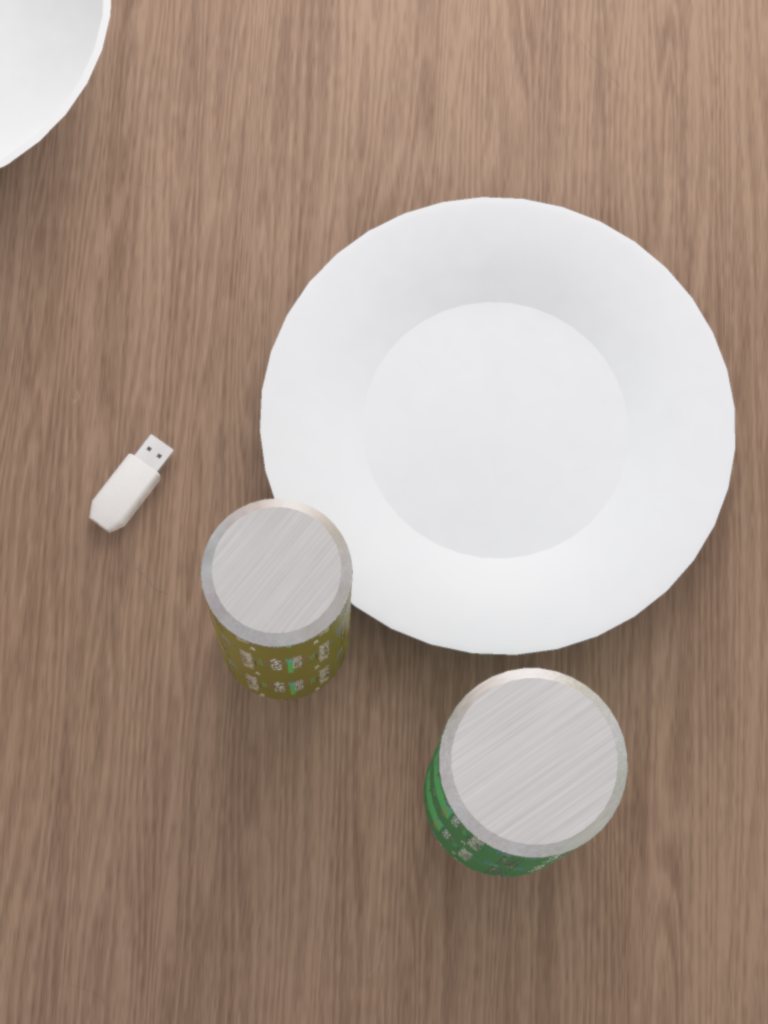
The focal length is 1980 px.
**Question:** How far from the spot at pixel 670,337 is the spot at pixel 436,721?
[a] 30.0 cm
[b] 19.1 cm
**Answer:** b

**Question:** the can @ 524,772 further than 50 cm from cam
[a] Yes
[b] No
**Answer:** a

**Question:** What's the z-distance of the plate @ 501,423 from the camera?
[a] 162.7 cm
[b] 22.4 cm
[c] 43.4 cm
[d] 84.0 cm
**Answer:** d

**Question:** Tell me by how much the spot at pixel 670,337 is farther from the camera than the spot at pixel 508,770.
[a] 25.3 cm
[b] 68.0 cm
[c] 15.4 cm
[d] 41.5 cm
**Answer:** c

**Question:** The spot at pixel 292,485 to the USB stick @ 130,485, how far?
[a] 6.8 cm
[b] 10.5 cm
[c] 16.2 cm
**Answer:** a

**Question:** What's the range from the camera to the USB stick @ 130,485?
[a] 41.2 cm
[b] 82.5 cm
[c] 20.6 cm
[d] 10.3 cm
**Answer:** b

